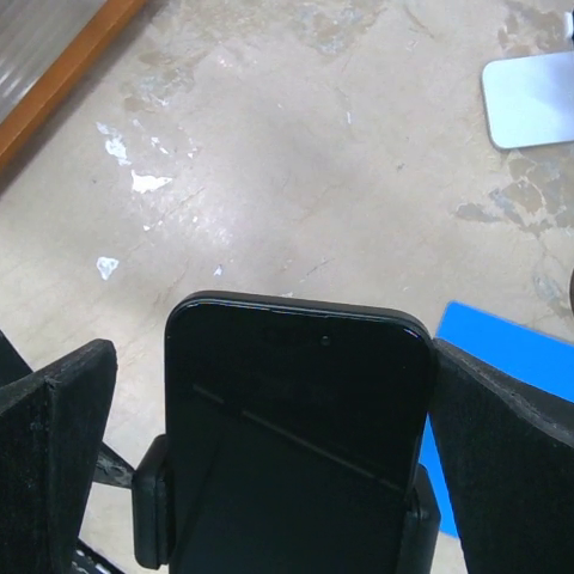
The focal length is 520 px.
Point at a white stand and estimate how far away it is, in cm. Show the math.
Location: (536, 104)
Edges: (563, 53), (573, 140)
Apparent span = √((573 - 563)² + (140 - 53)²) = 88 px
Real span ≈ 6.4 cm
Depth = focal length · real span / apparent span = 520 · 6.4 / 88 = 37.8 cm
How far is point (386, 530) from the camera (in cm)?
14.3
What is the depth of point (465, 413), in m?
0.12
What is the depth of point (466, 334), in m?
0.38
